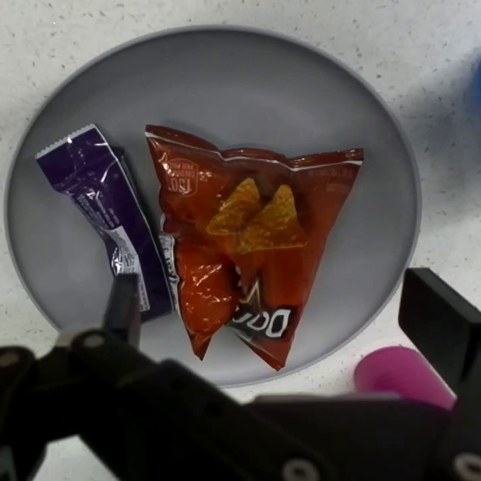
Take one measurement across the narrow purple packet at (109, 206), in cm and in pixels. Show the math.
True size ≈ 12.2 cm
Edge pixels: (63, 139), (170, 294)
Size in the image = √((170 - 63)² + (294 - 139)²) = 188 px
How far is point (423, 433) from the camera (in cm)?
8.4
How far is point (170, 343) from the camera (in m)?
0.38
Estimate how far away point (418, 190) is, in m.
0.30
